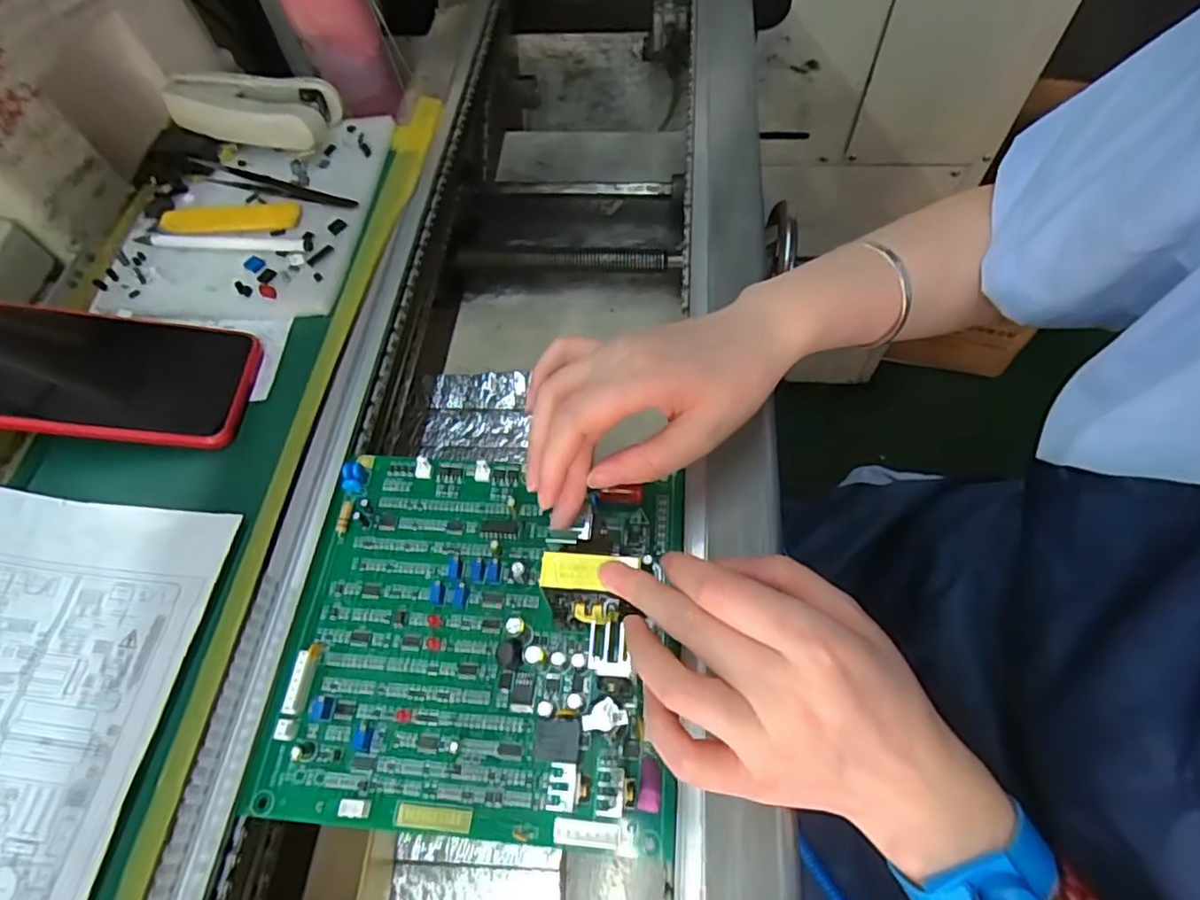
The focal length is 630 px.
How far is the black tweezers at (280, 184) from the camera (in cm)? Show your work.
Opposite edges: (192, 163), (358, 205)
Actual span across the line of sight: about 11.8 cm
Apparent span = sqrt((358 - 192)^2 + (205 - 163)^2) = 171 px
Distance from the camera = focal length * actual span / apparent span = 630 * 11.8 / 171 = 43.5 cm
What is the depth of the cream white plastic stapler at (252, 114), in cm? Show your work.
Opposite edges: (166, 108), (343, 117)
Actual span across the line of sight: about 12.8 cm
Apparent span = sqrt((343 - 166)^2 + (117 - 108)^2) = 177 px
Distance from the camera = focal length * actual span / apparent span = 630 * 12.8 / 177 = 45.6 cm
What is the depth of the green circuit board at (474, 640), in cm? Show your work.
Opposite edges: (241, 789), (673, 789)
Actual span across the line of sight: about 19.7 cm
Apparent span = 673 - 241 = 432 px
Distance from the camera = focal length * actual span / apparent span = 630 * 19.7 / 432 = 28.7 cm
